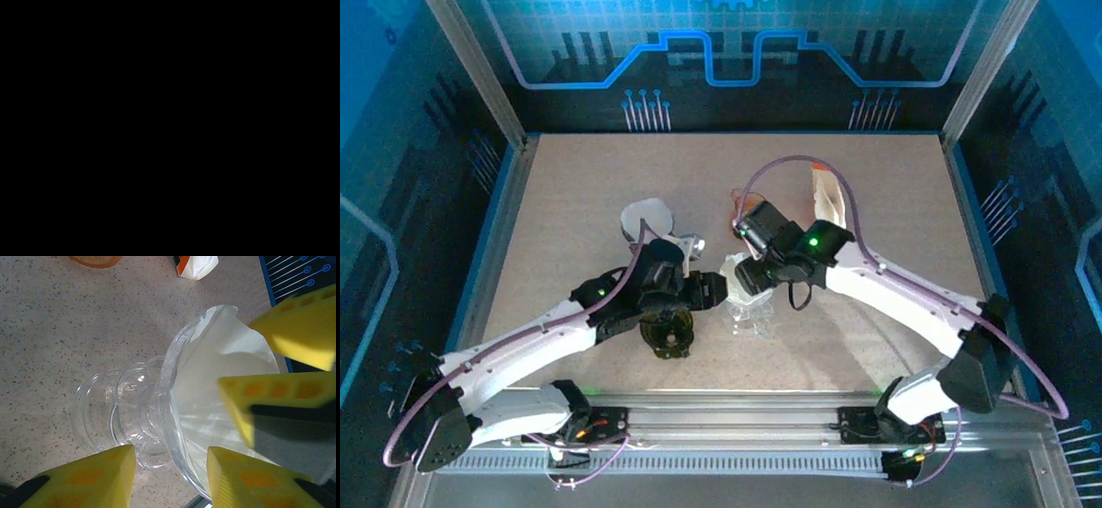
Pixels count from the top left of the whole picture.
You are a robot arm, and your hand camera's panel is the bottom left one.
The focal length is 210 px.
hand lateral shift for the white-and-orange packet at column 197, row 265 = right: 4 cm
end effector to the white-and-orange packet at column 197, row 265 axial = 34 cm
